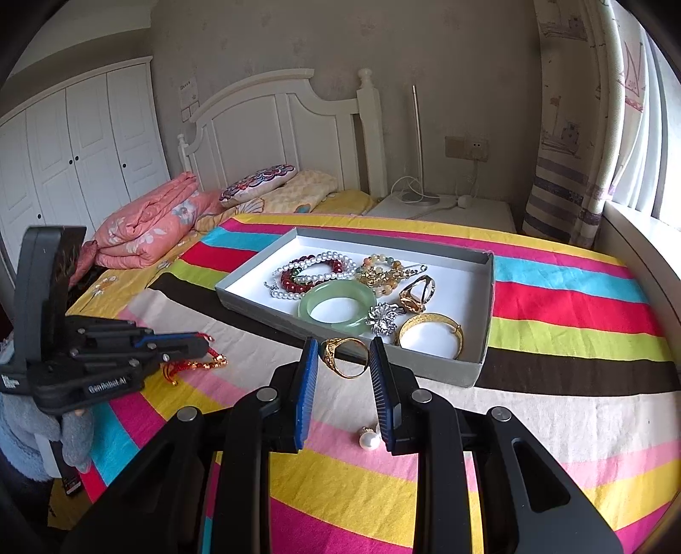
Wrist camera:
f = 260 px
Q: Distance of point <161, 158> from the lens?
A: Approximately 171.8 centimetres.
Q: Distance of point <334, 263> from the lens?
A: Approximately 33.6 centimetres.
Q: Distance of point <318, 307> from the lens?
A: Approximately 28.0 centimetres.
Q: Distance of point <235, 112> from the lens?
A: Approximately 117.5 centimetres.
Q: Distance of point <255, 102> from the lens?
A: Approximately 109.4 centimetres.
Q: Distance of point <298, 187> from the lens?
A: Approximately 103.8 centimetres.
